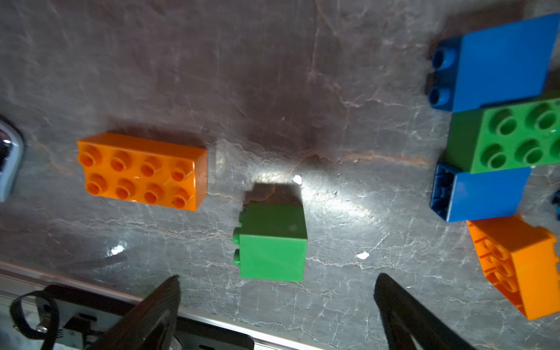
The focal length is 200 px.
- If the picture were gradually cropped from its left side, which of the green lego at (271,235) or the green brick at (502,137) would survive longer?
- the green brick
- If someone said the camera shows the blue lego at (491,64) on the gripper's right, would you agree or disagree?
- agree
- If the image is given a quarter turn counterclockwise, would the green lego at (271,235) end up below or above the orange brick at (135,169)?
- above
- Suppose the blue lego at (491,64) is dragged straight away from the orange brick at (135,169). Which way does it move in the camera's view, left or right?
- right
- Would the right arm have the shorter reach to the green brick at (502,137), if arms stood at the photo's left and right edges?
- yes
